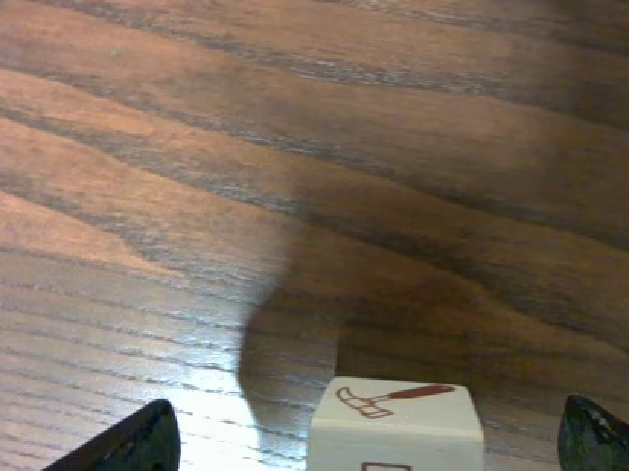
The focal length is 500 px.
Question: How far does the camera sit from the whitish block at (396,432) in centimetres? Answer in JSON.
Answer: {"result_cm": 8.3}

Question: Looking through the wrist camera, do I go up or down to face the whitish block at (396,432) head-on? Answer in JSON.
Answer: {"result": "up"}

Question: How far do the fingertips need to slide left or right to match up with the whitish block at (396,432) in centimetres? Answer in JSON. Count right as positive.
Answer: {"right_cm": 0.7}

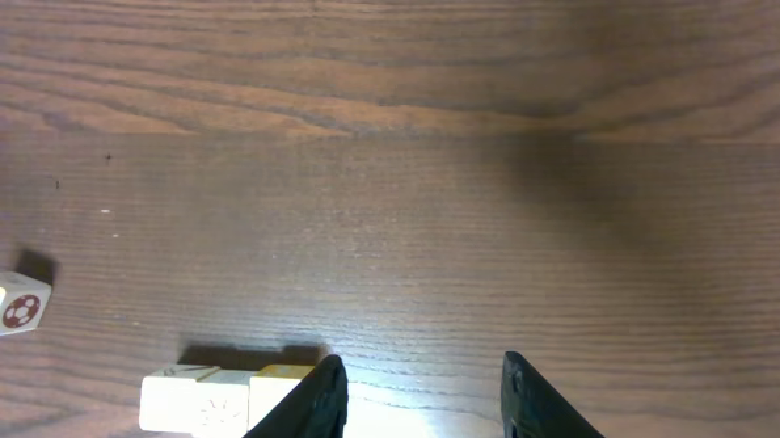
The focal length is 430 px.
Question: How far does the camera sit from the block at (24,293) in centimetres? Answer in JSON.
Answer: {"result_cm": 25.4}

Question: How far do the fingertips need to slide left or right to match up with the block at (24,293) in centimetres? Answer in JSON. Positive means right.
Answer: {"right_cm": -23.6}

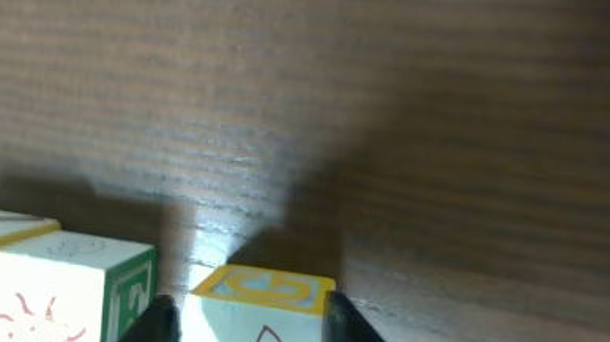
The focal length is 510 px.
Question: How far does the camera sit from the whitish block at (73,284) in centimetres? Answer in JSON.
Answer: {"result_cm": 11.4}

Question: How far do the fingertips need to slide left or right to match up with the yellow block at (254,286) in centimetres? Answer in JSON. Use signs: + is right.
Answer: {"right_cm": 0.3}

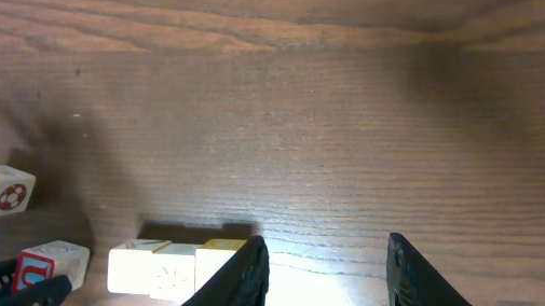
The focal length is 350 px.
Question: How far does the camera sit from the block at (5,184) in centimetres? Answer in JSON.
Answer: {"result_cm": 25.4}

Question: How far do the fingertips need to slide left or right to match up with the block at (5,184) in centimetres? Answer in JSON. Count right as positive.
Answer: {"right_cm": -23.1}

